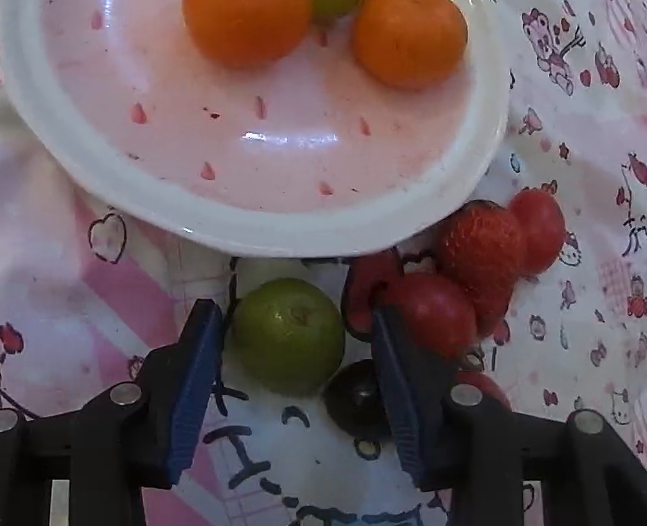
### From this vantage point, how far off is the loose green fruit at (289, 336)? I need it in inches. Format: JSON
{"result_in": 4.4}

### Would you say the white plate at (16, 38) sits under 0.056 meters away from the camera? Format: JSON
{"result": false}

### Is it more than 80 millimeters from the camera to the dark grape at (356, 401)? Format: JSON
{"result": true}

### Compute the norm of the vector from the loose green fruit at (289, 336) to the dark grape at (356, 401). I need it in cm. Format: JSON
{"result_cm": 2.8}

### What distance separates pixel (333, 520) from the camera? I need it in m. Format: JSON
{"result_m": 0.109}

